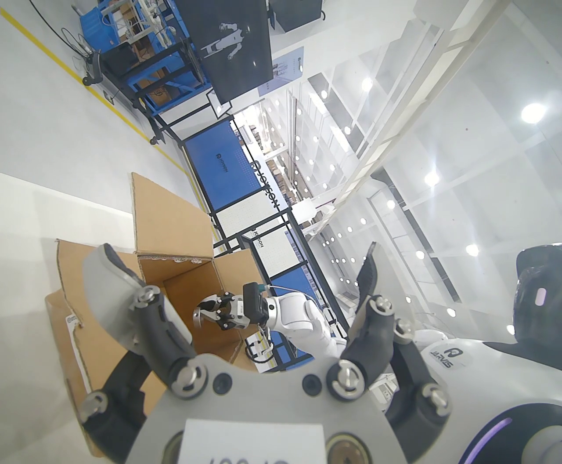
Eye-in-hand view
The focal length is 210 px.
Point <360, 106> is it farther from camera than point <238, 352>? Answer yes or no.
yes

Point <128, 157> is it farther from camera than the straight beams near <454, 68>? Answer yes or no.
no

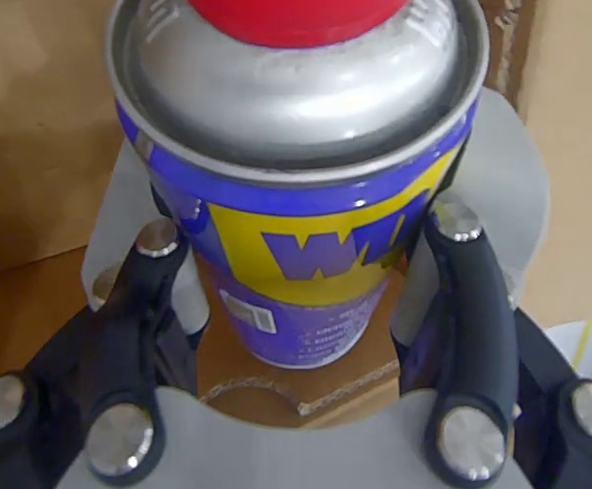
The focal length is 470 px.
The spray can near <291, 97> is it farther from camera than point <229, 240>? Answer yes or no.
no

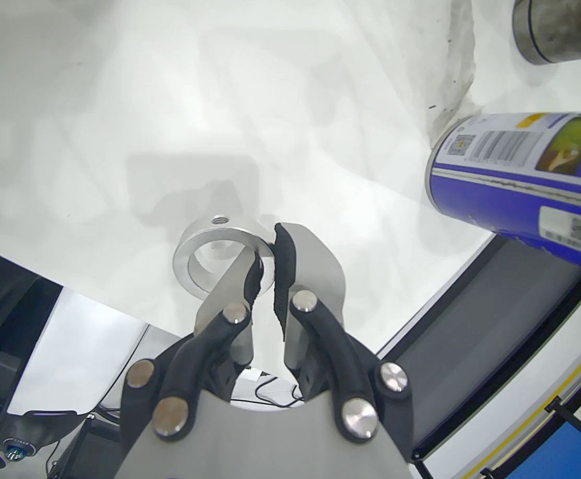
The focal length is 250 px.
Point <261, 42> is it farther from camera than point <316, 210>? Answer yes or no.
no

